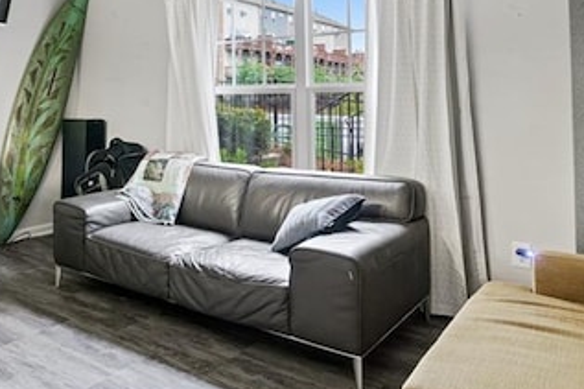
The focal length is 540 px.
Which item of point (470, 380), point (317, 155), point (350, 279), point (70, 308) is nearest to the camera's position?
point (470, 380)

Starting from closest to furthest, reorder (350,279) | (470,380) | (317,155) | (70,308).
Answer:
(470,380) → (350,279) → (70,308) → (317,155)

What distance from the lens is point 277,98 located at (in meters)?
3.81

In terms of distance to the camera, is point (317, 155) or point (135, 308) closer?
point (135, 308)

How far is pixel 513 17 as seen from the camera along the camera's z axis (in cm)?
297

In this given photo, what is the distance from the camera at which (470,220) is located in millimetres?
3149

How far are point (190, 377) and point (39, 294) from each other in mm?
1364

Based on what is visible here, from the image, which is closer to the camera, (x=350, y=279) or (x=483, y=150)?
(x=350, y=279)

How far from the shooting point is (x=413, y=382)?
1660mm

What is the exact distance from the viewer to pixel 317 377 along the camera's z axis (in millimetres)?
2497

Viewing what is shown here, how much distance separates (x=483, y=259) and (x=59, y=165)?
3440mm

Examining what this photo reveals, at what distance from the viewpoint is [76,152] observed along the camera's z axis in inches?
174

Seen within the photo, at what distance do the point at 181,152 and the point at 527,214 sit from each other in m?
2.19

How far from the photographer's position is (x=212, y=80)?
3.84 metres

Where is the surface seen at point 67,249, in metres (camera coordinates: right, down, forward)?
(-1.38, 0.35, 3.17)

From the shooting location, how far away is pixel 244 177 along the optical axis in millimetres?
3437

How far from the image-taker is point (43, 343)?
256 cm

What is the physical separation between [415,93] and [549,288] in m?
1.24

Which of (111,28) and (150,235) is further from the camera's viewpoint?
(111,28)

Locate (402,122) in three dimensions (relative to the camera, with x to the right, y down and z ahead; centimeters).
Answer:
(59, -42, 318)

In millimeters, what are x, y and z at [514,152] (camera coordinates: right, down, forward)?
(1111, -244, 3071)

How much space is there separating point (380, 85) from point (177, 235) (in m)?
1.47

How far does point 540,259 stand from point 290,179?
1354 millimetres
